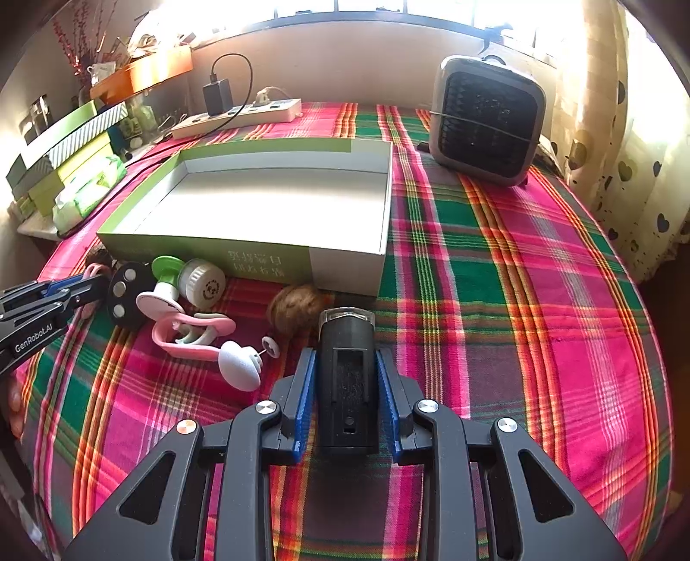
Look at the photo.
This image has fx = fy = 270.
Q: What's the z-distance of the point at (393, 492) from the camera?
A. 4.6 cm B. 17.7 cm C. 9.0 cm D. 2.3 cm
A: C
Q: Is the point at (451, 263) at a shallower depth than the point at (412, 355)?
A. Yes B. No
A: B
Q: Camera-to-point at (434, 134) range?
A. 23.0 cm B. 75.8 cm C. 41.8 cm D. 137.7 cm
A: A
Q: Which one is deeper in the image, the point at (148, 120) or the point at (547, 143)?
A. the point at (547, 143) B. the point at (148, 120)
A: B
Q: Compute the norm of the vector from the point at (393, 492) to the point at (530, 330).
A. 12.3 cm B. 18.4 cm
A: A
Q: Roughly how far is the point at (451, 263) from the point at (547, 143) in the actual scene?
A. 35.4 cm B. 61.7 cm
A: A
